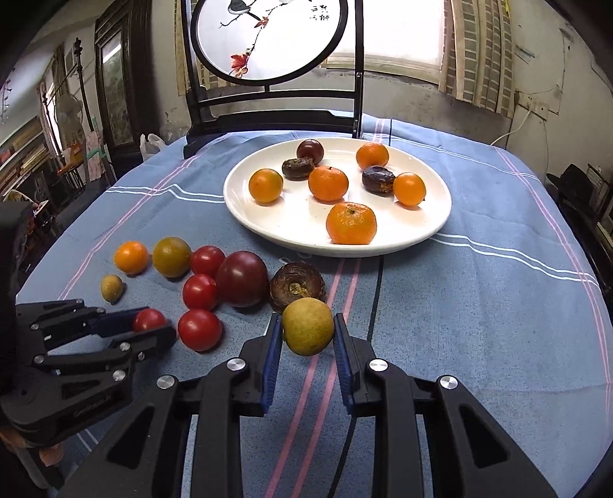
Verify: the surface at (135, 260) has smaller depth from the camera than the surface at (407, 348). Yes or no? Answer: no
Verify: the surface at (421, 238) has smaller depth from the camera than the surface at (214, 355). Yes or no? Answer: no
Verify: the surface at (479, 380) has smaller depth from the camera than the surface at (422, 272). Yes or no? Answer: yes
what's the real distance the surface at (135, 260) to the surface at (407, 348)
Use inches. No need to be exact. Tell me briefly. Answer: Approximately 10 inches.
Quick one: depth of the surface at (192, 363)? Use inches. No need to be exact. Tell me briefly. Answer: Maybe 6 inches.
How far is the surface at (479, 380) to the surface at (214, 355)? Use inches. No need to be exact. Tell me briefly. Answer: Around 8 inches.
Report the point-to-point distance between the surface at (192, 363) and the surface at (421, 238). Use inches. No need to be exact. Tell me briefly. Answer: Around 8 inches.
